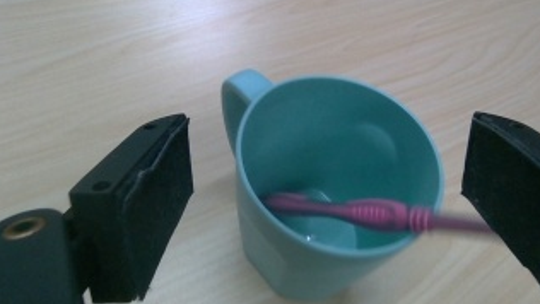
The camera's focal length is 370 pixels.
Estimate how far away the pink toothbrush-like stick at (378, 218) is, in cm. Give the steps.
Physical size ≈ 1.3 cm
Endpoints: (377, 230), (381, 199)
Size in pixels = √((381 − 377)² + (230 − 199)²) = 31 px
Distance from the camera = focal length × physical size ÷ size in pixels = 370 × 1.3 ÷ 31 = 15.5 cm
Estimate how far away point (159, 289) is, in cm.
20.0
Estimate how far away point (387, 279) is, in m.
0.224
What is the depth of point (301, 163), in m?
0.223
